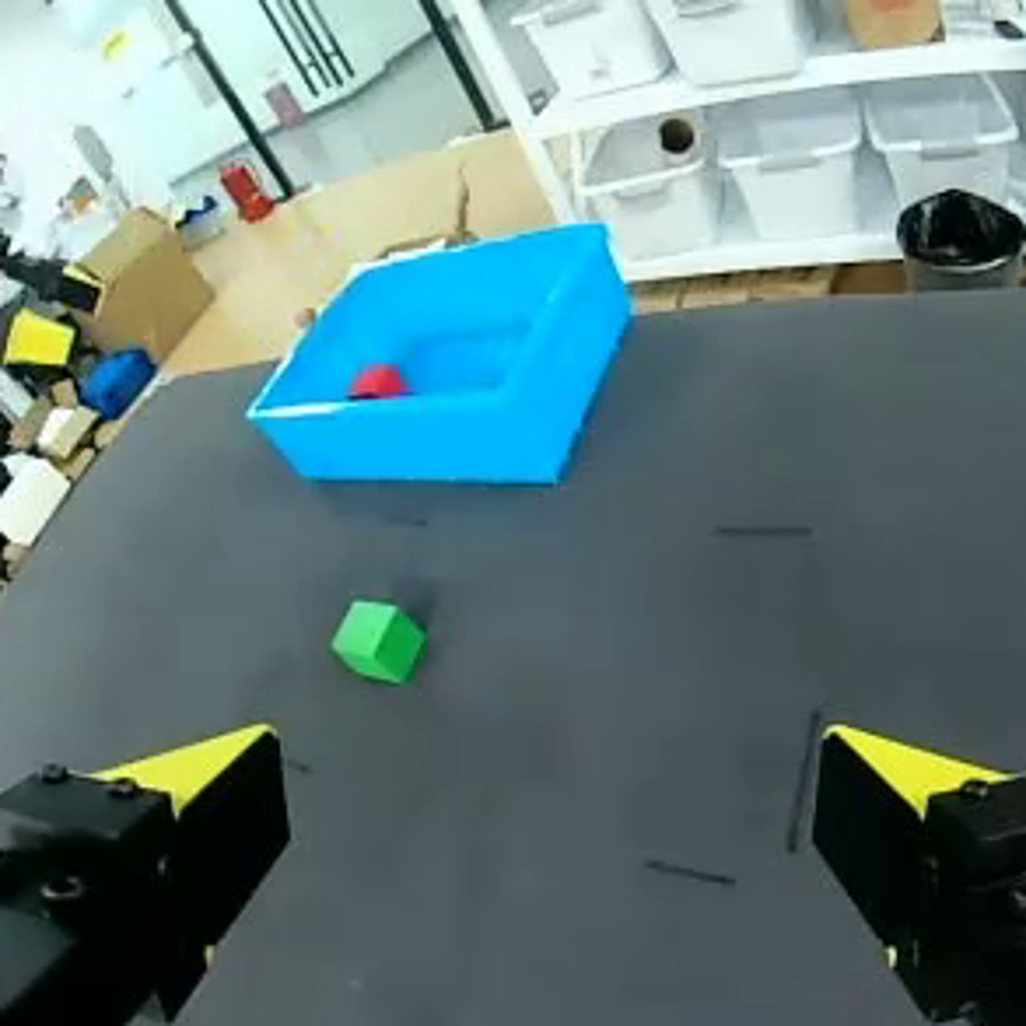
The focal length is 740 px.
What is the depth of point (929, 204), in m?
1.236
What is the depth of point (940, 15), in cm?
100.9
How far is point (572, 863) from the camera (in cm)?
26.6
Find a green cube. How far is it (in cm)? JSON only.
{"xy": [372, 642], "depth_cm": 34.7}
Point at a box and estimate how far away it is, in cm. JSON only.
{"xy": [446, 428], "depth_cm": 40.6}
